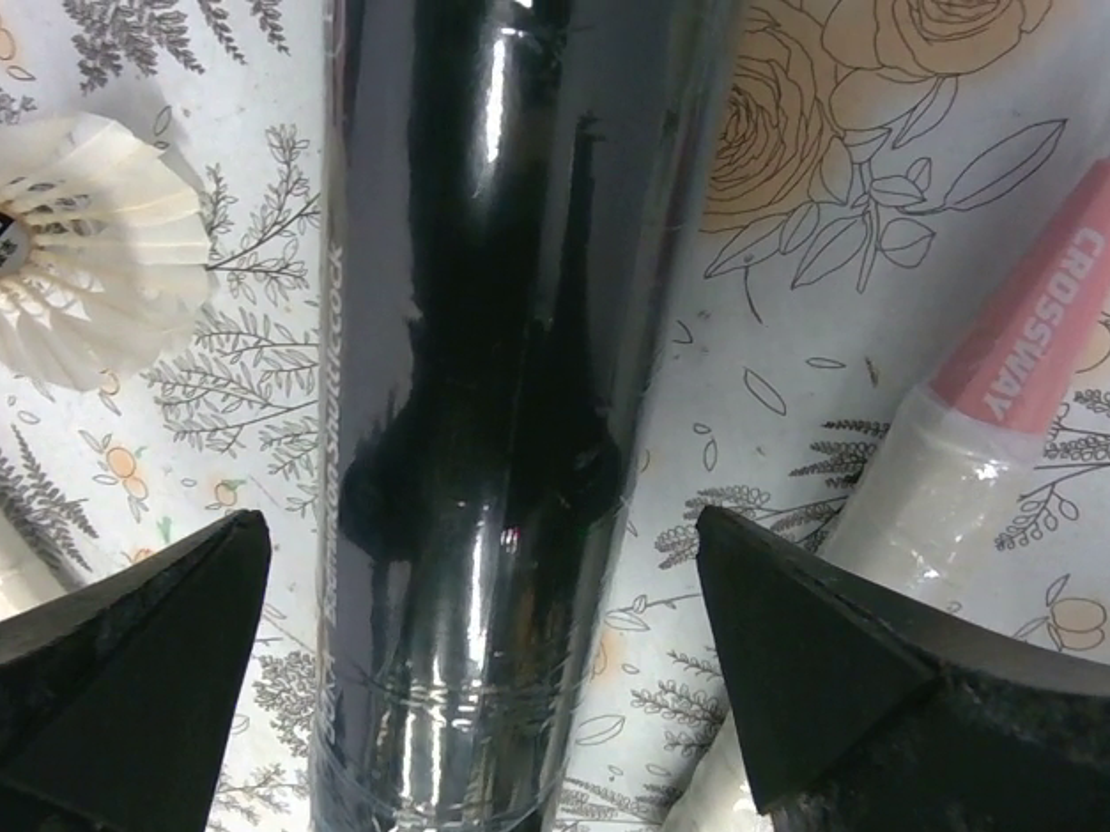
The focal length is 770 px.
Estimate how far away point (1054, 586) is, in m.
0.159
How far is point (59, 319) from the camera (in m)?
0.199
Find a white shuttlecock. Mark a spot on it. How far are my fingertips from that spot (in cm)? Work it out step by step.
Where the fingertips would meet: pixel (481, 528), depth ≈ 14.9 cm
White shuttlecock: pixel (68, 234), depth ≈ 20.5 cm
Forward = object depth - fingertip depth = 20.5 - 14.9 = 5.6 cm
Right of the fingertips ≈ -11.2 cm
Down from the fingertips ≈ -7.2 cm
Straight-line distance = √(forward² + right² + down²) = √(5.6² + (-11.2)² + (-7.2)²) = 14.4 cm
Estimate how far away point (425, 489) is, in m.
0.126
